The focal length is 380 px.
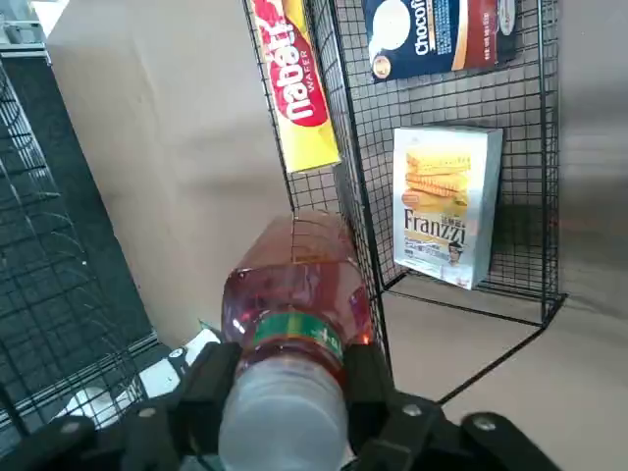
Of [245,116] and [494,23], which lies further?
[245,116]

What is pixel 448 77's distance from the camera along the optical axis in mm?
376

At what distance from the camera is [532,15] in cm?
30.9

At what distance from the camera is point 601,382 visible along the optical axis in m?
0.38

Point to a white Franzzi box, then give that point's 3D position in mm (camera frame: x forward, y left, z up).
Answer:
[444,201], at (375, -126, 38)

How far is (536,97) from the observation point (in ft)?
1.08

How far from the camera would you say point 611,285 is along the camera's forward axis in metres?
0.34

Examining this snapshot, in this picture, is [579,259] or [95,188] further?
[95,188]

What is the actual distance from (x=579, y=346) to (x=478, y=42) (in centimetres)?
30.8

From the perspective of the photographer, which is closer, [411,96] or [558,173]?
[558,173]

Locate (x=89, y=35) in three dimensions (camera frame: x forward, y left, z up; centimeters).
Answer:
(99.1, 59.9, 53.7)

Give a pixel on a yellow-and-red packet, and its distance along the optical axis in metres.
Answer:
[294, 83], 0.231 metres

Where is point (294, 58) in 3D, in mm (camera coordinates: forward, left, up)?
(226, 13, 109)

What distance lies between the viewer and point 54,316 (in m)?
1.48

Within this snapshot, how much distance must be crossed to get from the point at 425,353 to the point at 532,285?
0.20 meters

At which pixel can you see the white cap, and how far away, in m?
[285, 418], 0.100 m

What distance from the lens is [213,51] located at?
2.086ft

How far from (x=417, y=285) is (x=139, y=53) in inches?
30.43

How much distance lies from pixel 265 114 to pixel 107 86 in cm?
69.0

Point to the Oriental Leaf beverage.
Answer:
(298, 325)

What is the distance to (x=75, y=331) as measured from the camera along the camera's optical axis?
1.53m
